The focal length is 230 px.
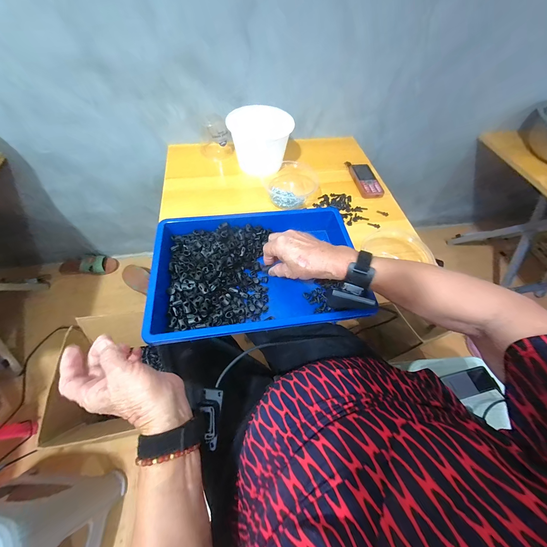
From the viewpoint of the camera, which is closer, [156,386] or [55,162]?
[156,386]

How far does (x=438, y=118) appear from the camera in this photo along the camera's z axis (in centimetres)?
81.9

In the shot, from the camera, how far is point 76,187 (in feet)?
2.55

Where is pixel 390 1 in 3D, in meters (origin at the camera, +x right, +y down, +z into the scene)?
(0.269, -0.623, 0.533)

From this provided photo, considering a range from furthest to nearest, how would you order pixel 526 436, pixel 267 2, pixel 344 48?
pixel 344 48, pixel 267 2, pixel 526 436

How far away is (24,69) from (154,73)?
0.28 metres

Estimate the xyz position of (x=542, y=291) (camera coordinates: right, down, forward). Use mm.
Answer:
(1166, 76, 1008)

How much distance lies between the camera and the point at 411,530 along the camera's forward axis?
0.568 feet

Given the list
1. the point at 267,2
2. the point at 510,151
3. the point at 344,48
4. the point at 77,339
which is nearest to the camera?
the point at 267,2

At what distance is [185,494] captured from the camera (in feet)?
0.79

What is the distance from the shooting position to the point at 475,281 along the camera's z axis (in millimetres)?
277

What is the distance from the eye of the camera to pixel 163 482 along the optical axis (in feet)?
0.76

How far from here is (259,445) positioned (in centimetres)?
30.4

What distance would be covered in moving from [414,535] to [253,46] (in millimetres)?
838

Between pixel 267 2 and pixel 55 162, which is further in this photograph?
pixel 55 162

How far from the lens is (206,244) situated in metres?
0.45

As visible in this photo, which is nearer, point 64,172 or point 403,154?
point 64,172

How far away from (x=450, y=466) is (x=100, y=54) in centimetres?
91.6

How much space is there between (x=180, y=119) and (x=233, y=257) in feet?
1.59

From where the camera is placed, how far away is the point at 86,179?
76.6cm

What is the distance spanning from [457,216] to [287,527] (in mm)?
1530

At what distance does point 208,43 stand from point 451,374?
967 mm

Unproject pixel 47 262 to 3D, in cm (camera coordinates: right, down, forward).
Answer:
(-97.5, -4.8, 100.0)
